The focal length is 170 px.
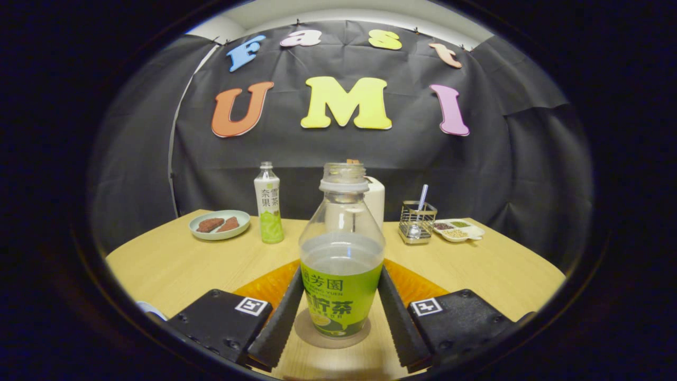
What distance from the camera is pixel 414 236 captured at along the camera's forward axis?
0.376m

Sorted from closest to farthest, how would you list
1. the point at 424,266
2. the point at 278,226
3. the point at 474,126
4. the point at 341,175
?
the point at 341,175, the point at 424,266, the point at 278,226, the point at 474,126

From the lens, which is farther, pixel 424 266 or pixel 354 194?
pixel 424 266

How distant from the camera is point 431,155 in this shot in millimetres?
580

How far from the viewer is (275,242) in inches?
14.49

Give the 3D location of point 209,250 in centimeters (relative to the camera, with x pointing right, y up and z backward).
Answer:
(-31.1, -15.0, -27.9)

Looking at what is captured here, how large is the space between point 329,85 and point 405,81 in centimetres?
33.8

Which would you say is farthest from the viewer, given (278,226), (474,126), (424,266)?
(474,126)

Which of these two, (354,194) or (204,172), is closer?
(354,194)

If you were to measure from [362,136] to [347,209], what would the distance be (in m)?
0.540

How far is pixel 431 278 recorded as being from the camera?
0.240 metres

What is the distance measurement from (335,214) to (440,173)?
62.5cm

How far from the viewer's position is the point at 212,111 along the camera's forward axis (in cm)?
52.8

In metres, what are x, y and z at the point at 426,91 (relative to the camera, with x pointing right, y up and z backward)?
(0.365, 0.517, -0.549)

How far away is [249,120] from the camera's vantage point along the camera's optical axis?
0.552 m

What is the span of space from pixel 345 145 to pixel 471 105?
27.20 inches

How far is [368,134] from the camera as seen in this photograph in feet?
1.913

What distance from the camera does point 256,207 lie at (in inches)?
23.38

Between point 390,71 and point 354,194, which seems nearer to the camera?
point 354,194

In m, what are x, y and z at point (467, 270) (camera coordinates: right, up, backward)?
(0.248, -0.175, -0.235)

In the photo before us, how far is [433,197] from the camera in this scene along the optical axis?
60.5cm

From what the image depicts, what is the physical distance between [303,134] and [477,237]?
0.682m

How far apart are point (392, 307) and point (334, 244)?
0.196 feet
